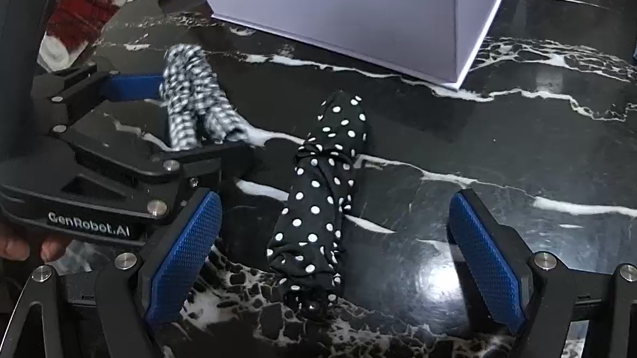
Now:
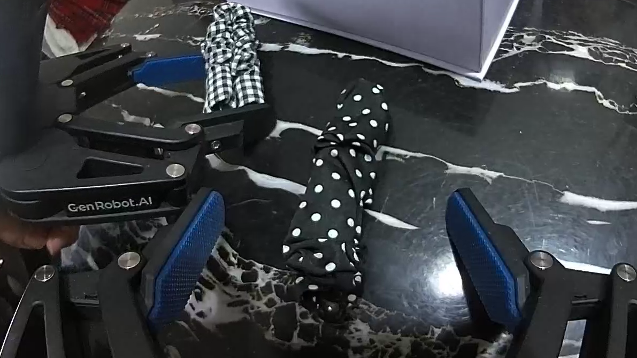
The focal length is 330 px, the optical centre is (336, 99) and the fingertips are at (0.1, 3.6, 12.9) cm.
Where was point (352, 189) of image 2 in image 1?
[331, 196]
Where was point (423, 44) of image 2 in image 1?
[401, 56]
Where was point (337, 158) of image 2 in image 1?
[317, 167]
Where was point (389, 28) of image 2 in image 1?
[369, 41]
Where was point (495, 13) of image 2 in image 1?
[471, 25]
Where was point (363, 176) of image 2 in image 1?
[341, 184]
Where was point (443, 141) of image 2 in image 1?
[419, 149]
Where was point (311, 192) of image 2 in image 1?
[292, 199]
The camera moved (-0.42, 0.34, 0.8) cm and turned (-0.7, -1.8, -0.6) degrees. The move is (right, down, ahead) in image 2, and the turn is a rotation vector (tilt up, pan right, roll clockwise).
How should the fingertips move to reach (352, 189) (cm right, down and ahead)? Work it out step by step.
Match in image 1: (331, 196)
Lens distortion: small
Without the rotation = (331, 196) rotated by (0.7, 1.8, 0.6) degrees = (340, 192)
Shift in x = 340 - 352 = -12 px
Pixels from centre = 340 - 336 = 4 px
Depth = (focal length · move right - pixels from centre · move ahead) / shift = (330 · (-0.42) - 4 · 0.8) / (-12) = (-138.6 - 3.2) / (-12) = -141.8 / (-12) = 11.8 cm
Right of the camera = (x - centre x) · depth / focal length = (352 - 336) · 11.8 / 330 = 0.6 cm
Down from the camera = (y - centre y) · depth / focal length = (189 - 99) · 11.8 / 330 = 3.2 cm
From the fingertips = (right, down, depth) - fingertips = (0.6, 3.2, 11.8) - (0.1, 3.6, 12.9) = (0.5, -0.4, -1.1) cm
Between the fingers? yes
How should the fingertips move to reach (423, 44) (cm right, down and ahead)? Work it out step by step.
Match in image 1: (401, 56)
Lens distortion: too large to triangulate
Estimated depth ≈ 16.2 cm
Right of the camera ≈ 4.5 cm
Down from the camera ≈ -2.8 cm
From the fingertips = (right, down, depth) - fingertips = (4.5, -2.8, 16.2) - (0.1, 3.6, 12.9) = (4.4, -6.4, 3.3) cm
Between the fingers? no
